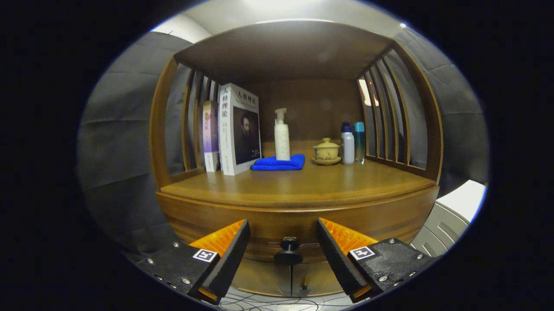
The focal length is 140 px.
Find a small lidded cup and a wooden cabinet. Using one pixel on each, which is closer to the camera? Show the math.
Small lidded cup: pixel (326, 151), depth: about 37.5 cm
Wooden cabinet: pixel (298, 216), depth: about 16.3 cm
Compare the depths: 16.3 < 37.5
Answer: wooden cabinet
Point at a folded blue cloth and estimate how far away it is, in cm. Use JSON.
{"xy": [279, 163], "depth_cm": 37.1}
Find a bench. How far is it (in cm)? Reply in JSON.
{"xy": [303, 185], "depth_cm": 23.2}
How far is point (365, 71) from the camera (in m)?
0.317
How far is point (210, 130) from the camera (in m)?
0.355
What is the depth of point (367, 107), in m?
0.410
